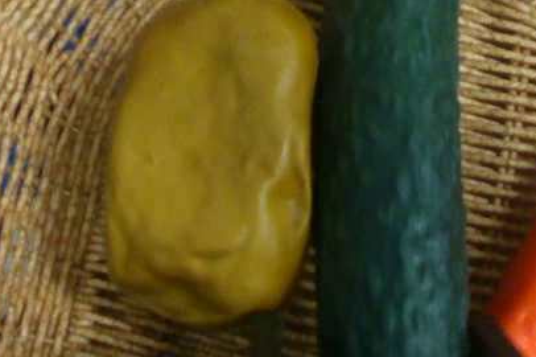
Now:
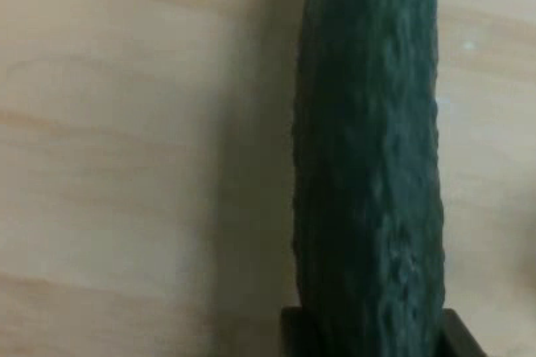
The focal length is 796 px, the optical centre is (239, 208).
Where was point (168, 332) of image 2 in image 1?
out of view
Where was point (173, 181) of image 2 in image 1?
out of view
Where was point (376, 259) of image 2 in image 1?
moved
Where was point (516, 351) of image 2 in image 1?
out of view
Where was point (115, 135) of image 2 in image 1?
out of view
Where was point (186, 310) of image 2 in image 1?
out of view
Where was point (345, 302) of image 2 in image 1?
moved
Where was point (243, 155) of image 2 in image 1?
out of view
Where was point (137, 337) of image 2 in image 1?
out of view
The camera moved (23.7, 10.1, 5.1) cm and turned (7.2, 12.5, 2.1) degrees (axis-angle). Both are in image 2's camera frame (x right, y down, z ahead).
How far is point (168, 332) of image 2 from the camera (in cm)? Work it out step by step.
In image 1: out of view, so can't triangulate
Estimated depth ≈ 21.9 cm
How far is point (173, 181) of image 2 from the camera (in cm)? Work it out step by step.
In image 1: out of view, so can't triangulate
Estimated depth ≈ 23.4 cm
